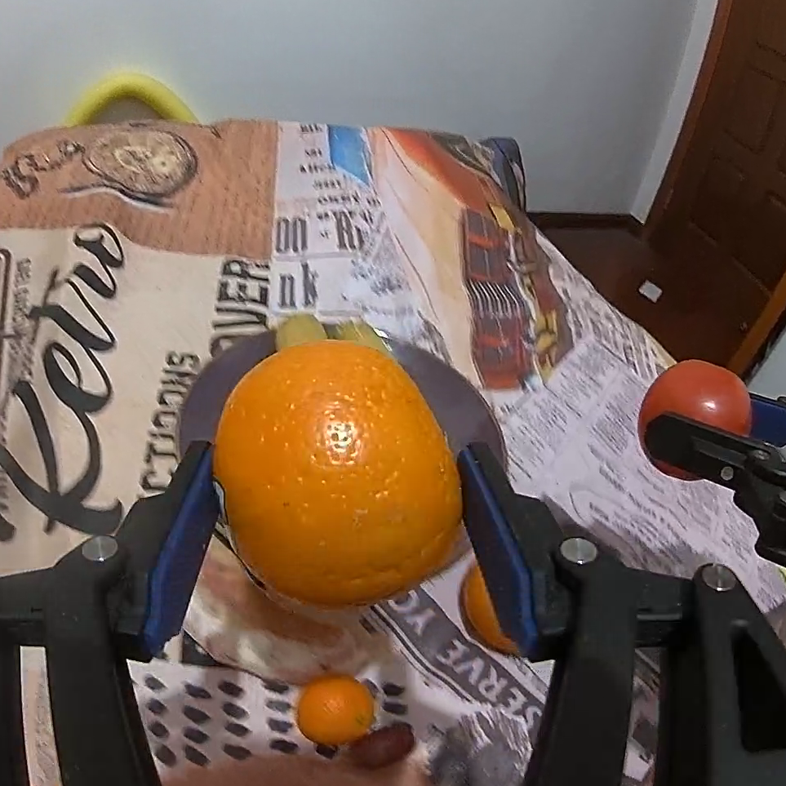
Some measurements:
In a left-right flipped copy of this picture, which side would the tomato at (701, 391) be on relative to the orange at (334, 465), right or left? left
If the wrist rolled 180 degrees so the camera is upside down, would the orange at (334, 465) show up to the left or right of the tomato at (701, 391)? right
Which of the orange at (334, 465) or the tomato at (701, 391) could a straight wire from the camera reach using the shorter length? the orange
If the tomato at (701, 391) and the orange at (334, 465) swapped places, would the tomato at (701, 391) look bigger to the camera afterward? yes
